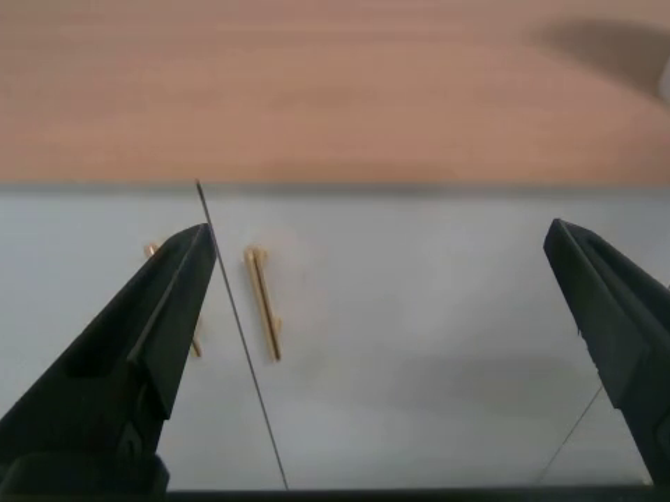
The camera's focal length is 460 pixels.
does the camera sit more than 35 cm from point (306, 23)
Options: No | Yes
Yes
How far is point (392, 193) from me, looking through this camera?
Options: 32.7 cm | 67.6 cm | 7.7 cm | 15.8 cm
32.7 cm
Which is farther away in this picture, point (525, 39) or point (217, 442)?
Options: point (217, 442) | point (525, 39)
point (217, 442)
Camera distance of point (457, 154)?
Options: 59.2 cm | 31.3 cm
31.3 cm
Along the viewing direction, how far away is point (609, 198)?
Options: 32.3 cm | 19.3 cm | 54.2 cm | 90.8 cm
32.3 cm
